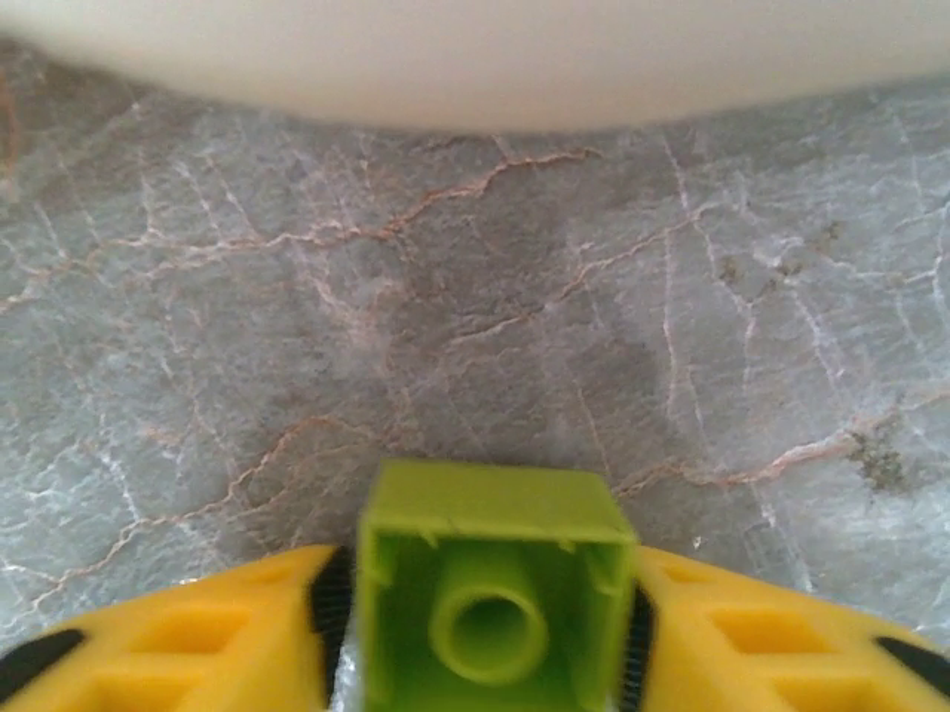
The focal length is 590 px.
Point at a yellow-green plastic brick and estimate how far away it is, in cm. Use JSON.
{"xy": [490, 556], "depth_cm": 7.9}
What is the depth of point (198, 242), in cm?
8.4
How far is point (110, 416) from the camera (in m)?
0.09
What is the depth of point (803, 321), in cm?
8.7
